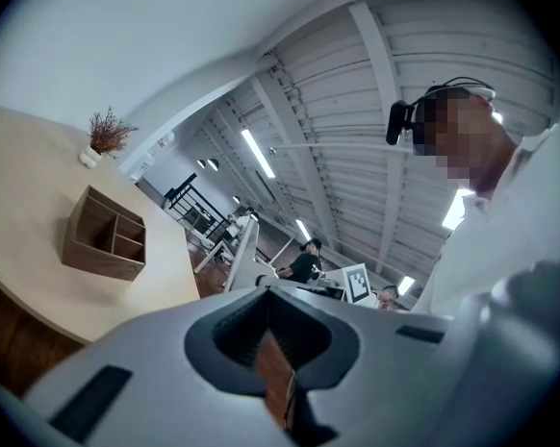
From the viewpoint of this photo, the point at (393, 149) is 113 cm away.
From the viewpoint of this photo, the point at (377, 263) is 338 cm away.
From the viewpoint of this photo, the point at (366, 116) is 137 cm away.
From the viewpoint of this photo, the point at (309, 144) is 189 cm away.
From the viewpoint of this photo, the point at (278, 141) is 283 cm away.
